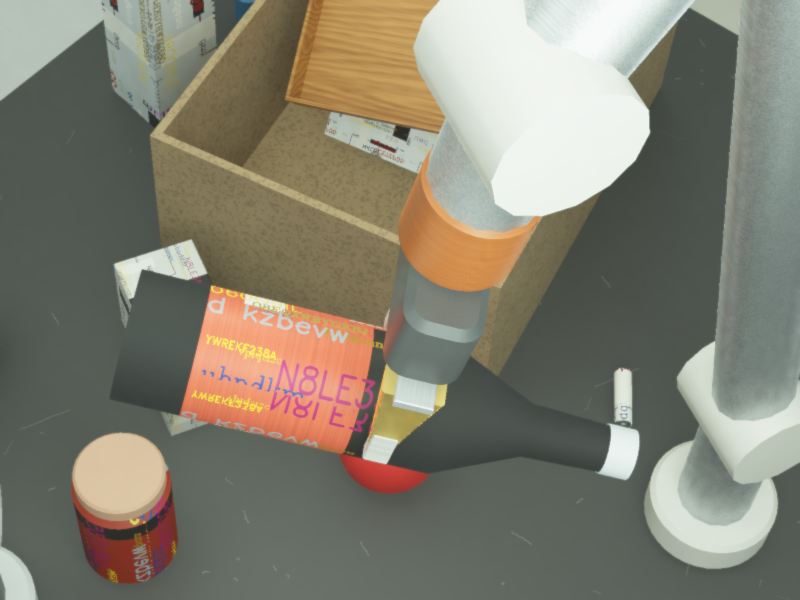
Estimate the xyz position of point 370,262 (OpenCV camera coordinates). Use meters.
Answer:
(-0.023, -0.029, 1.321)

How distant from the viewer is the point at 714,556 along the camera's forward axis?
51.69 inches

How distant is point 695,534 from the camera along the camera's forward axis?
51.62 inches

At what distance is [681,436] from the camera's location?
1401 millimetres

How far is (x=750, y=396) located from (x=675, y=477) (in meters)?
0.20

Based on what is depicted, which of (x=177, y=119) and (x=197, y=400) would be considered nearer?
(x=197, y=400)

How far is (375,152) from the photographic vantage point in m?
1.50

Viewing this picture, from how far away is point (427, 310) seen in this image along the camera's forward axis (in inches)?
32.78

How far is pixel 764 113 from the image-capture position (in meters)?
0.89

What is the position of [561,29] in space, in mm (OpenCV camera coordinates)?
(68, -113, 721)

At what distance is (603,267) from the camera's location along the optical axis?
4.901 ft

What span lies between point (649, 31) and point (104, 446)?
0.64 metres

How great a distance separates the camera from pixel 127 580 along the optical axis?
1.29 metres

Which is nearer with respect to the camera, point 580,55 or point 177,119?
point 580,55

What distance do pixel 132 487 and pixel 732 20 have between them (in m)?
1.74

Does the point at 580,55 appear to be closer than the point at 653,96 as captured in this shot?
Yes

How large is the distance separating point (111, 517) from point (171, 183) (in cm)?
29.2
